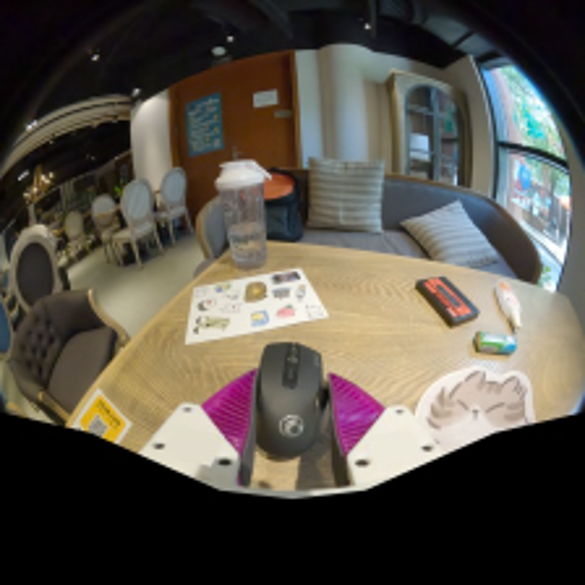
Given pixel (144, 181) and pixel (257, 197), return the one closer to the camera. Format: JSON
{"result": "pixel (257, 197)"}

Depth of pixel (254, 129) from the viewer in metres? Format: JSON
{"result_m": 2.30}

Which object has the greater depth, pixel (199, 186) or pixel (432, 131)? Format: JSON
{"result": "pixel (199, 186)"}

